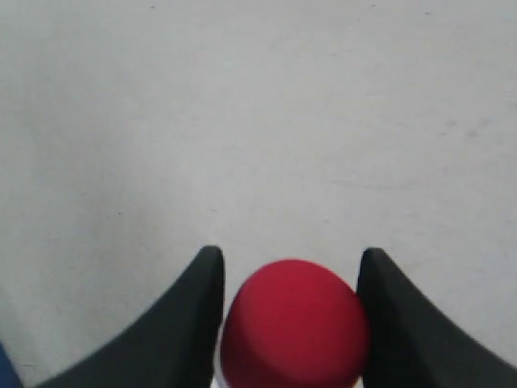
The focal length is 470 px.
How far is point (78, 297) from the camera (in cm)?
37.4
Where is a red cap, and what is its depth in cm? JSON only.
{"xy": [294, 330], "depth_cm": 9.4}
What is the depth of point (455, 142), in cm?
25.4
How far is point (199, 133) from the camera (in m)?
0.36
